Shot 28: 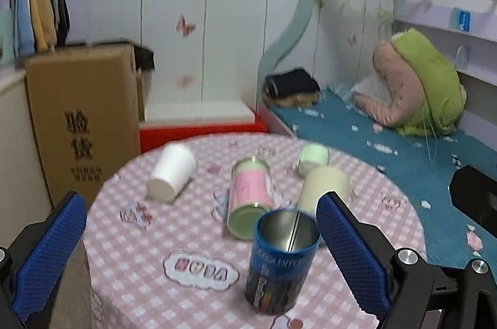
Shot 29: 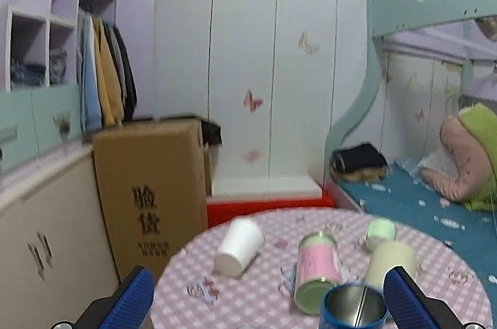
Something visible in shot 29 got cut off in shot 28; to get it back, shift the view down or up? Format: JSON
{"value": "up"}
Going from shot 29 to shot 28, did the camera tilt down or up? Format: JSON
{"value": "down"}
